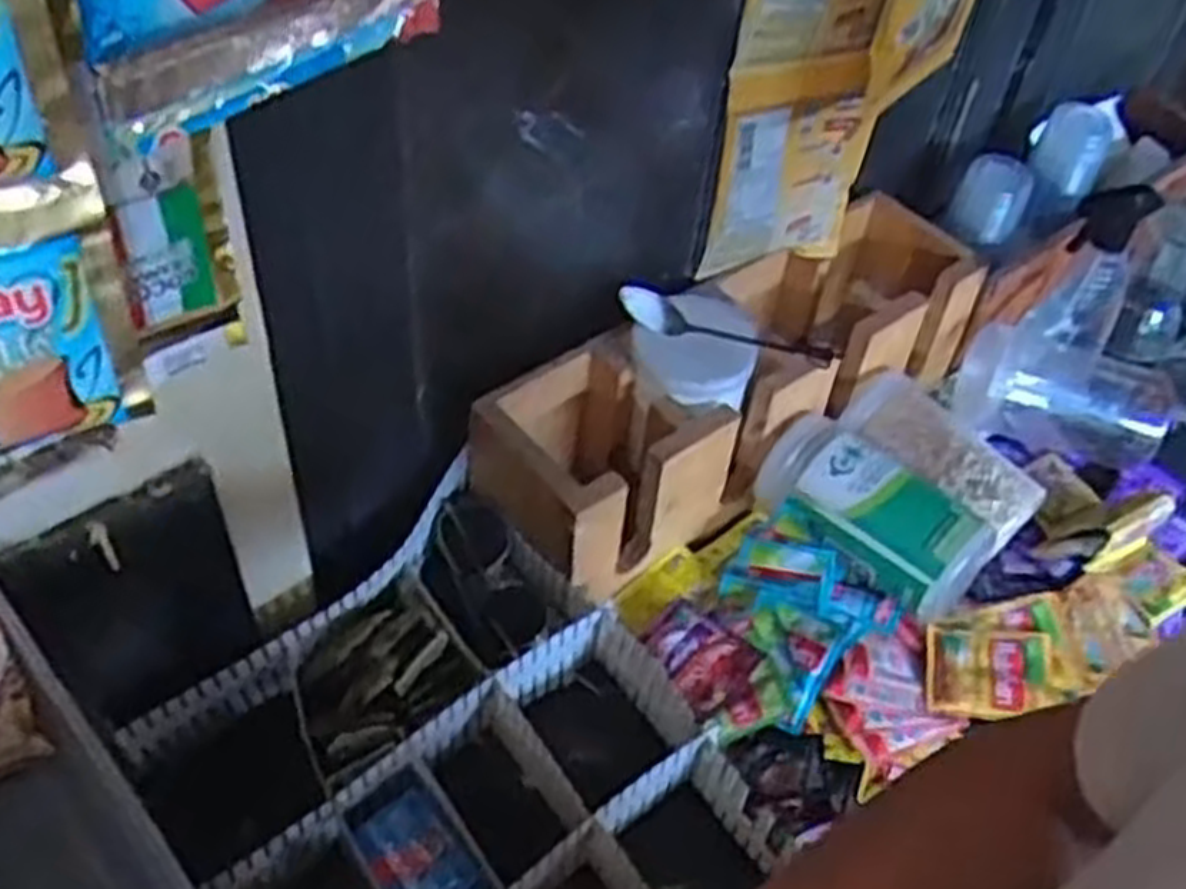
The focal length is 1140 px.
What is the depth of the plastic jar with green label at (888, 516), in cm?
87.7
